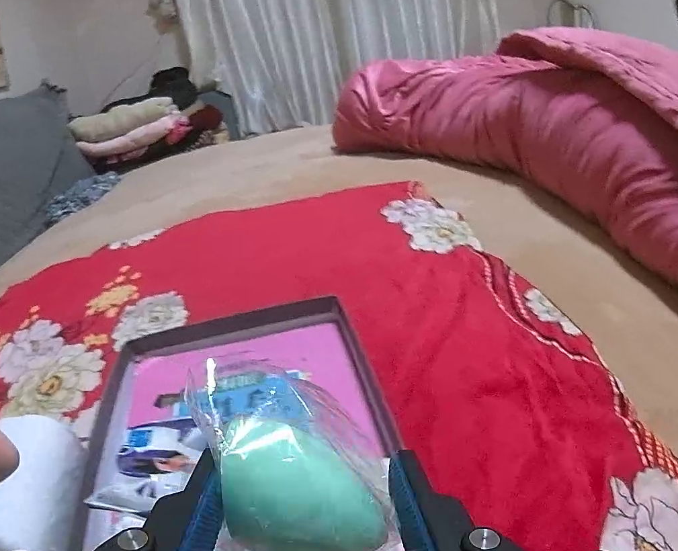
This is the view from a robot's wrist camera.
The depth of point (168, 267) exceeds that of point (75, 465) by 36.1cm.
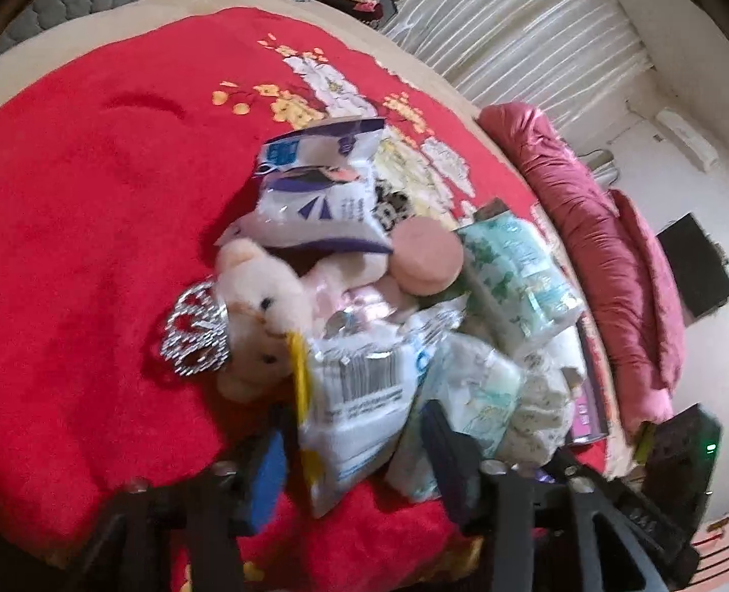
The depth of point (340, 81) exceeds that of point (335, 409) by 28.0cm.
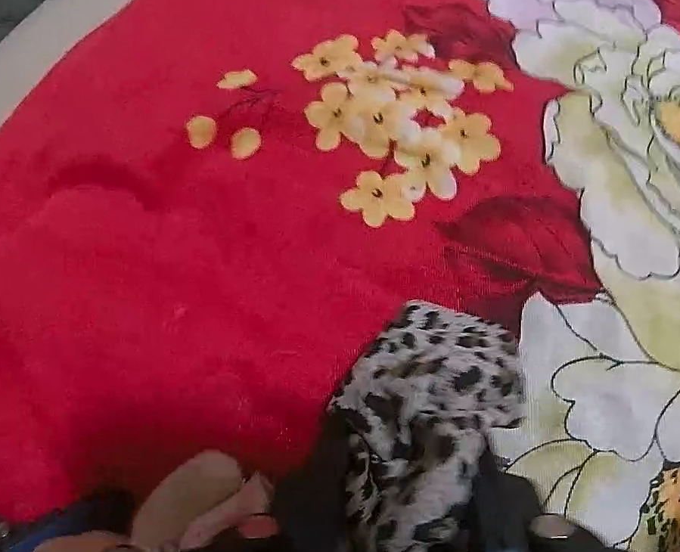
The depth of point (75, 202) exceeds that of point (169, 497) by 6.7cm.
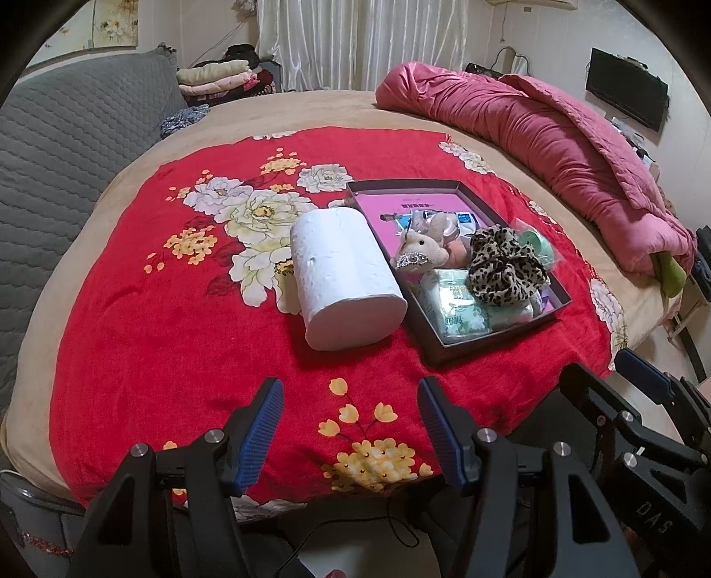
The depth of point (463, 134) exceeds that of point (192, 389) by 59.5cm.
